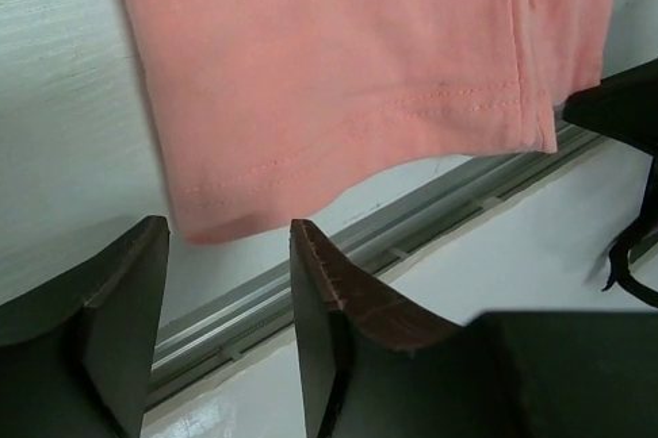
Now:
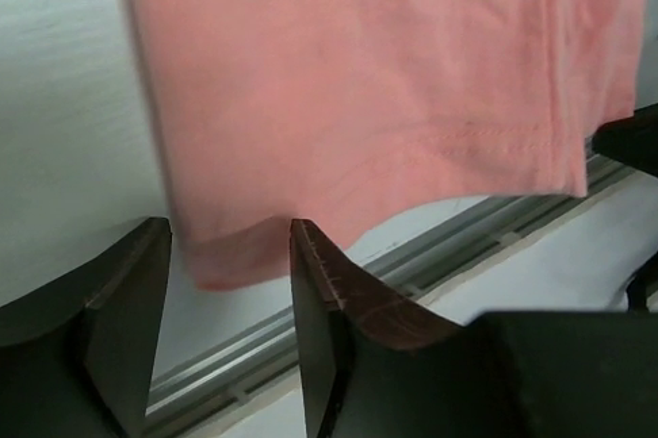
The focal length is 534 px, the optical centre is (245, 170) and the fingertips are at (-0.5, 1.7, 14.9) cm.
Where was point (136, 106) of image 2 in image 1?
[124, 69]
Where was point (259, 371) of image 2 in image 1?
[252, 332]
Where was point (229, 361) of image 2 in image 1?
[223, 322]
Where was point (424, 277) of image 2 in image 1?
[410, 242]
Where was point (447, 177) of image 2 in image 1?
[423, 137]
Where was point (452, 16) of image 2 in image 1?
out of view
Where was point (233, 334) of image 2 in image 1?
[225, 291]
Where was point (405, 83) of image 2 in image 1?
[379, 46]
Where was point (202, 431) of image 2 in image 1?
[199, 386]
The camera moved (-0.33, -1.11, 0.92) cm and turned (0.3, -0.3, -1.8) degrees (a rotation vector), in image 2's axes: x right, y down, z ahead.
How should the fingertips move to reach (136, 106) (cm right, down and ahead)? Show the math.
In image 1: (124, 69)
Lens distortion: small
With the camera's turn undone = (124, 69) rotated by (-0.3, 0.3, 1.8) degrees = (130, 68)
Disparity in y = 68 - 106 = -38 px
Pixels from centre = 68 - 170 = -102 px
Depth = (focal length × move down - pixels from centre × move ahead) / disparity = (534 × (-1.11) - (-102) × 0.92) / (-38) = (-592.74 - (-93.84)) / (-38) = -498.9 / (-38) = 13.1 cm
Right of the camera = (x - centre x) × depth / focal length = (136 - 245) × 13.1 / 534 = -2.7 cm
Down from the camera = (y - centre y) × depth / focal length = (106 - 170) × 13.1 / 534 = -1.6 cm
Offset = (right, down, depth) - fingertips = (-2.7, -1.6, 13.1) - (-0.5, 1.7, 14.9) = (-2.2, -3.3, -1.8) cm
Between the fingers? no
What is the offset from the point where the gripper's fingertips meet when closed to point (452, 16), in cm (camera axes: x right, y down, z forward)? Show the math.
In image 1: out of view, so can't triangulate
Estimated depth ≈ 16.9 cm
Right of the camera = (x - centre x) × depth / focal length = (452 - 245) × 16.9 / 534 = 6.6 cm
Down from the camera = (y - centre y) × depth / focal length = (16 - 170) × 16.9 / 534 = -4.9 cm
Offset = (right, down, depth) - fingertips = (6.6, -4.9, 16.9) - (-0.5, 1.7, 14.9) = (7.1, -6.6, 2.0) cm
Between the fingers? no
